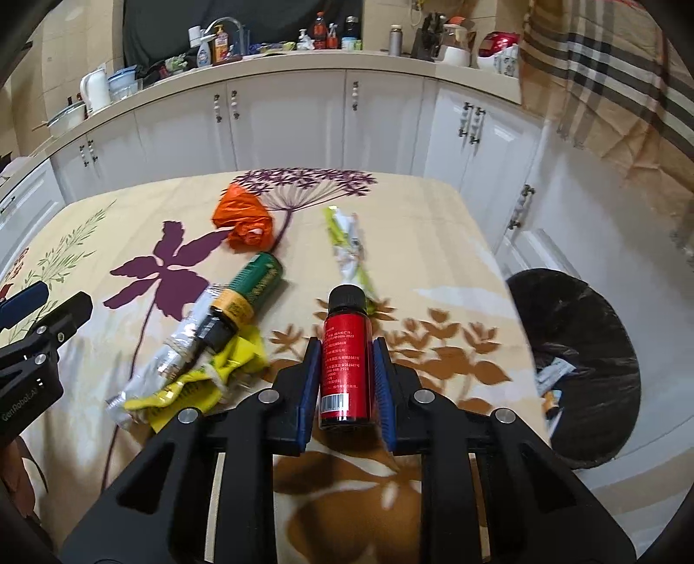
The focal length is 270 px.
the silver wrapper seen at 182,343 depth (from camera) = 12.8 cm.
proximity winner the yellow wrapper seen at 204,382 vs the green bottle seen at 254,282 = The yellow wrapper.
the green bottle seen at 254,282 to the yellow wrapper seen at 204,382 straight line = 6.4 cm.
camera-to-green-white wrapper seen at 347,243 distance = 18.3 cm.
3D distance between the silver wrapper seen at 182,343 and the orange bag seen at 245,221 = 9.7 cm.
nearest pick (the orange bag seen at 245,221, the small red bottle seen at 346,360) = The small red bottle.
